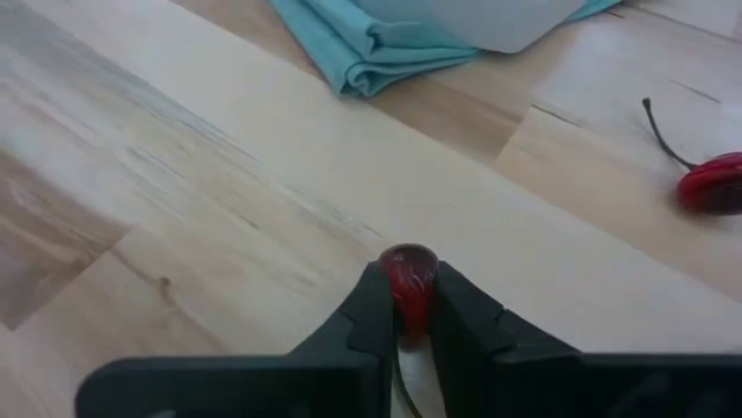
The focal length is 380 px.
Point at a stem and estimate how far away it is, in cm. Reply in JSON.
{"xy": [664, 144], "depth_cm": 14.0}
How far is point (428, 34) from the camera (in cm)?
15.0
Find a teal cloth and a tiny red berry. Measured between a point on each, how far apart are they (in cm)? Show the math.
Teal cloth: at (371, 48), depth ~ 13.7 cm
Tiny red berry: at (408, 279), depth ~ 9.7 cm
Difference across the image ~ 7.8 cm
Depth difference = 13.7 - 9.7 = 4.0 cm
Total distance = sqrt(difference across the image**2 + depth difference**2) = sqrt(7.8**2 + 4.0**2) = 8.8 cm
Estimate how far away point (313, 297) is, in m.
0.112
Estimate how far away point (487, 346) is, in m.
0.061
